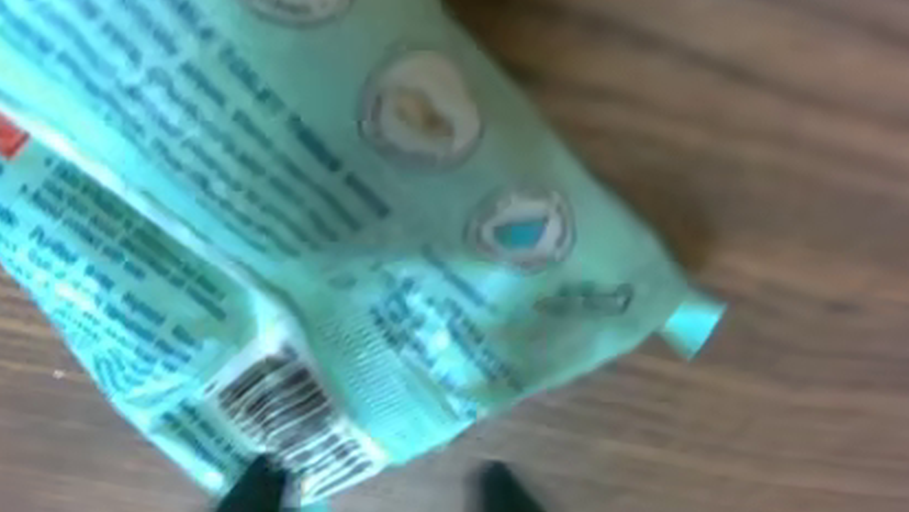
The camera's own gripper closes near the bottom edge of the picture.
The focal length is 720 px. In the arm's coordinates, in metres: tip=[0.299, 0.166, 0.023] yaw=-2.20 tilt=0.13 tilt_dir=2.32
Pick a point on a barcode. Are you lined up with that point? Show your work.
Barcode: pixel (277, 403)
Spot straight below the gripper: (400, 456)
Error right in the picture: about -0.016 m
Error up in the picture: about 0.010 m
Picture right, in the arm's axes = (cos(yaw), sin(yaw)) = (cos(-2.20), sin(-2.20)) = (-0.589, -0.808)
Picture up, in the arm's axes = (-sin(yaw), cos(yaw)) = (0.808, -0.589)
Move = error right * picture right + error up * picture up = -0.016 * (-0.589, -0.808) + 0.010 * (0.808, -0.589) = (0.018, 0.007) m
Target = tip + move = (0.299, 0.166) + (0.018, 0.007) = (0.317, 0.173) m
Length of the move = sqrt(0.018^2 + 0.007^2) = 0.019 m
Lined up (within 0.02 m)? 0.019 < 0.02, so yes
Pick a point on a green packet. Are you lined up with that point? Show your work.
Green packet: pixel (115, 40)
Spot straight below the gripper: (400, 456)
Error right in the picture: about -0.026 m
Error up in the picture: about 0.061 m
Picture right, in the arm's axes = (cos(yaw), sin(yaw)) = (cos(-2.20), sin(-2.20)) = (-0.589, -0.808)
Picture up, in the arm's axes = (-sin(yaw), cos(yaw)) = (0.808, -0.589)
Move = error right * picture right + error up * picture up = -0.026 * (-0.589, -0.808) + 0.061 * (0.808, -0.589) = (0.065, -0.015) m
Target = tip + move = (0.299, 0.166) + (0.065, -0.015) = (0.364, 0.151) m
Length of the move = sqrt(0.065^2 + (-0.015)^2) = 0.067 m
Lined up (within 0.02 m)? 0.067 >= 0.02, so no
